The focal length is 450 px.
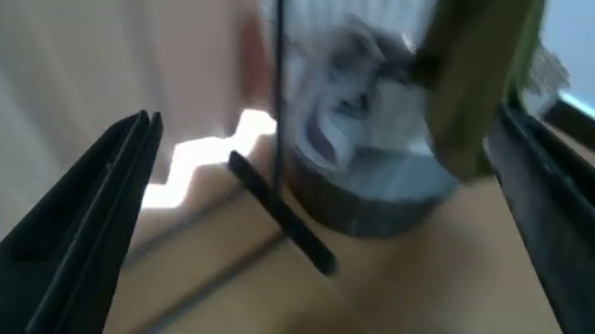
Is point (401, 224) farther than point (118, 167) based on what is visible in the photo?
Yes

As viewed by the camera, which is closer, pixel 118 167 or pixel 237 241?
pixel 118 167

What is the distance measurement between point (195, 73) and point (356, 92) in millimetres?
417

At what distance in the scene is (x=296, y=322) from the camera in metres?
0.88

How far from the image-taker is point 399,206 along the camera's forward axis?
2.914 ft

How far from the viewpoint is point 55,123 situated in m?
0.75

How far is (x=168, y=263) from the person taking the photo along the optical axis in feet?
3.09

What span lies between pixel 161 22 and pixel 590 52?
3.520 feet

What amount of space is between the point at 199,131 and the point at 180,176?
117 millimetres

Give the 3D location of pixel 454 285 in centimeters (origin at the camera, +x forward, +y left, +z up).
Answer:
(94.7, -31.9, -24.0)

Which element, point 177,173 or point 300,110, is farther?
point 177,173

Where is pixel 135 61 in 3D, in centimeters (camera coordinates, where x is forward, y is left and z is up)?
(76.7, 28.1, 18.5)

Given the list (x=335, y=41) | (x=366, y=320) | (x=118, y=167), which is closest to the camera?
(x=118, y=167)

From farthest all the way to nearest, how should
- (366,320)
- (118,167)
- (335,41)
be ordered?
(366,320), (335,41), (118,167)

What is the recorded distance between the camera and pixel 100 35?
690 mm

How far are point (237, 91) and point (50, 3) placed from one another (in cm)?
44.8

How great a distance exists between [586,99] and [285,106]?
940 millimetres

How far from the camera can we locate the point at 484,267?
38.50 inches

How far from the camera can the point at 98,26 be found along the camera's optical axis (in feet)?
2.22

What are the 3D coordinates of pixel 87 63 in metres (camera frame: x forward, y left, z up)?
(0.715, 0.341, 0.168)

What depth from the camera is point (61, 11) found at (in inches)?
24.90

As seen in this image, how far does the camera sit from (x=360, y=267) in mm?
953

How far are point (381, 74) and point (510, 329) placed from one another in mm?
608
